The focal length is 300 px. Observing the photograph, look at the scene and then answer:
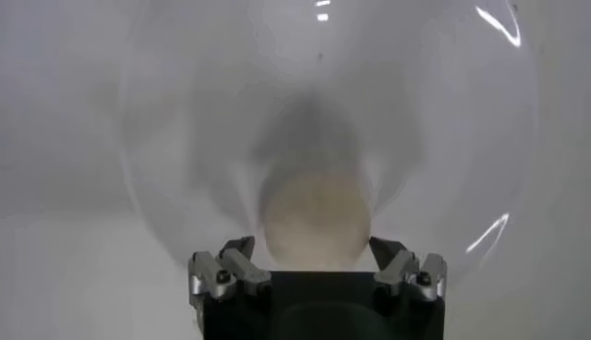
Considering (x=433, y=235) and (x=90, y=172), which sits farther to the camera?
(x=433, y=235)

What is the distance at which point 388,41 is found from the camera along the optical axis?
24.7 centimetres

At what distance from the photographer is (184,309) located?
24.4 centimetres

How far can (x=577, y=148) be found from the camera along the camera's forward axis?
11.18 inches

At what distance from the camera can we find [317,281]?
15.9 cm

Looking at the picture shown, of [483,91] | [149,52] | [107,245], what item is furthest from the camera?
[483,91]

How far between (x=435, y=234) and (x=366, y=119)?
11.9 cm

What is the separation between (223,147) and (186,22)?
0.093 metres

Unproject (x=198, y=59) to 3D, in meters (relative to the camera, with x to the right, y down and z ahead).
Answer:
(-0.075, -0.083, 0.223)

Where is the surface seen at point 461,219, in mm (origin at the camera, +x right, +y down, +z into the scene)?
(145, 43, 269)

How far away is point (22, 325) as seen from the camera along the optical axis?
9.00 inches

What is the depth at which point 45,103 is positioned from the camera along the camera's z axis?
0.220 metres

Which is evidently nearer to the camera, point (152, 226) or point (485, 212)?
point (152, 226)

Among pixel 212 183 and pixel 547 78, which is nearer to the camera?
pixel 212 183

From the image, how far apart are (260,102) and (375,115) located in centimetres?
9.5

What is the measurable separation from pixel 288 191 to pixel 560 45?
28.1cm

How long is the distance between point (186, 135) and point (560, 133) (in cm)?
33.4

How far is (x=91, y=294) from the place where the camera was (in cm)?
23.4

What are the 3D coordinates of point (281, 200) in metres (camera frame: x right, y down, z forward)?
(-0.014, 0.023, 0.240)

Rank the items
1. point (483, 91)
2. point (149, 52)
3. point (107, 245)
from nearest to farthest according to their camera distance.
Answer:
point (149, 52)
point (107, 245)
point (483, 91)

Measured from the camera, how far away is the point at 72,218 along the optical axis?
0.228 meters

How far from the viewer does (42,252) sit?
227mm

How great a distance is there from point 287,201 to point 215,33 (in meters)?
0.137
